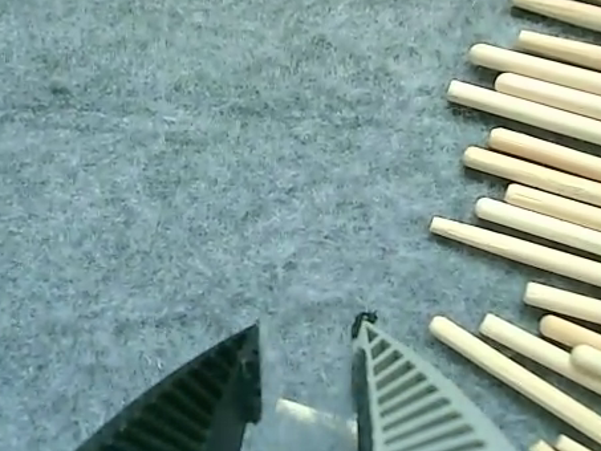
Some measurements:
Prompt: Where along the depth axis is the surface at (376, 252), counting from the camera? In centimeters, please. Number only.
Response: 16.2

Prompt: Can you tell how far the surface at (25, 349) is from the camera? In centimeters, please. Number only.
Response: 17.1

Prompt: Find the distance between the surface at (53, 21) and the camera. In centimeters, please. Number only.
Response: 19.4

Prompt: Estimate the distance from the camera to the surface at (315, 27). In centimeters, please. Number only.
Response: 18.0

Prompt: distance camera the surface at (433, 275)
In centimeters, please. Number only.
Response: 15.9

